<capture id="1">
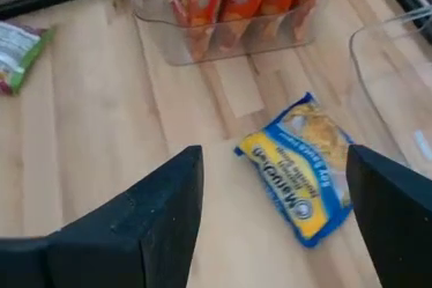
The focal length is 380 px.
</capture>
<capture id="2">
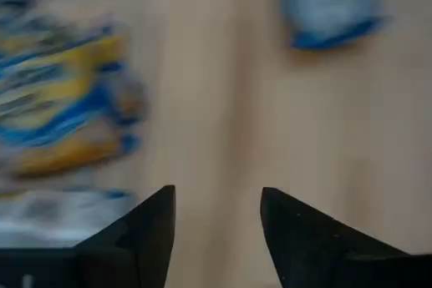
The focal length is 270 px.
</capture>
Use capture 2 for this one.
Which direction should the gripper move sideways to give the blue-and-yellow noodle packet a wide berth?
left
